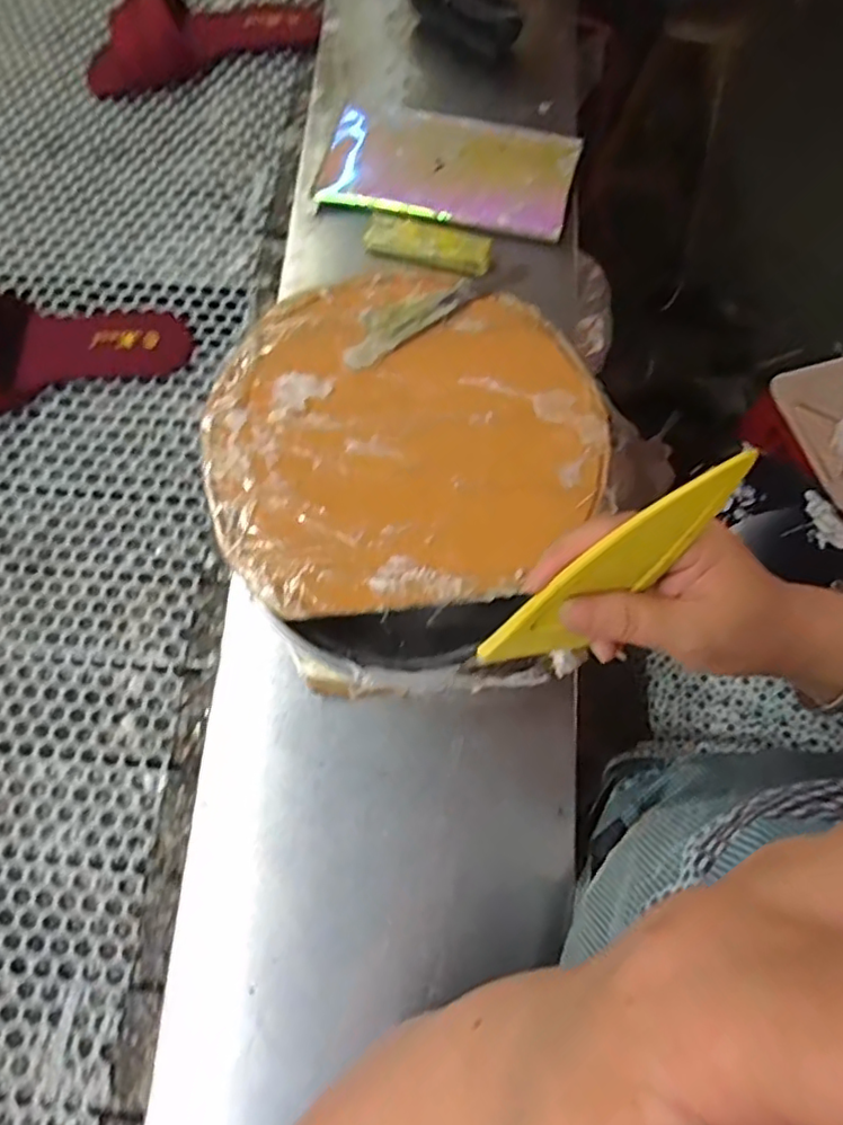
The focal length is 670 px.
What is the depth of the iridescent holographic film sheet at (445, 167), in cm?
56.7
